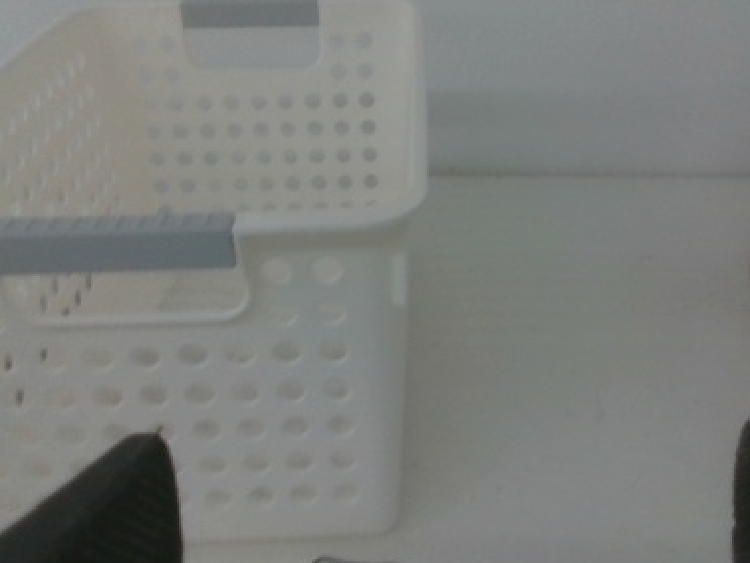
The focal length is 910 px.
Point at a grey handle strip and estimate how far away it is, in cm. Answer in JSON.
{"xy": [170, 243], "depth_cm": 26.3}
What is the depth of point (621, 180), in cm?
62.3
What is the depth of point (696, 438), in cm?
39.2
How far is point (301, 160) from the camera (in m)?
0.54
